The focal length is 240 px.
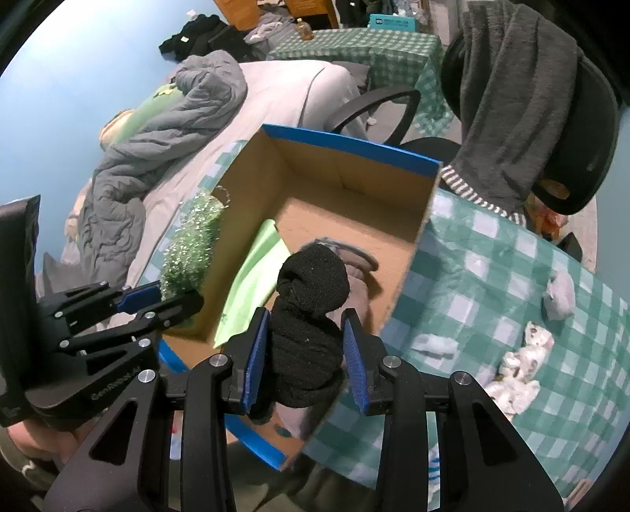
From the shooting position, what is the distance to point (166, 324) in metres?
0.140

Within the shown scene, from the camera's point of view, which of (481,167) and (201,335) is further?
(481,167)

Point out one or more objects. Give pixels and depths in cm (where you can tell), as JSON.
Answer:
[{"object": "black office chair", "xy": [582, 130]}, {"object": "folded lime-green cloth", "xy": [252, 288], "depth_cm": 33.3}, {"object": "green-and-white checked plastic cloth", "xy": [492, 284], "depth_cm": 23.4}]

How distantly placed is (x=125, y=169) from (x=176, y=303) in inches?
43.89

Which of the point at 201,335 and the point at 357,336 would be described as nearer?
the point at 357,336

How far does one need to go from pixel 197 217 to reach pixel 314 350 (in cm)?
10.9

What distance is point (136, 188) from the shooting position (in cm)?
93.7

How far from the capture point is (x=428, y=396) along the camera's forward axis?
6.2 centimetres

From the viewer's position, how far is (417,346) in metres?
0.246

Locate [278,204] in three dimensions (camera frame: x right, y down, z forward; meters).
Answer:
(-0.042, -0.079, 0.373)

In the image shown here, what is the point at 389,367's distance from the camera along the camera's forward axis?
2.83 inches

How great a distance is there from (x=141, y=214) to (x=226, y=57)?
0.976 m

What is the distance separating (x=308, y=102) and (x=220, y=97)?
0.376 m

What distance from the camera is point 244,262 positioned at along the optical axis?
0.341 m

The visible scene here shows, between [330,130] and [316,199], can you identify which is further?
[330,130]

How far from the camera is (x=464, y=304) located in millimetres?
241

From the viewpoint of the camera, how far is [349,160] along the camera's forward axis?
0.878 ft

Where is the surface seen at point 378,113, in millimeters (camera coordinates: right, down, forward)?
(460, -886, 1284)
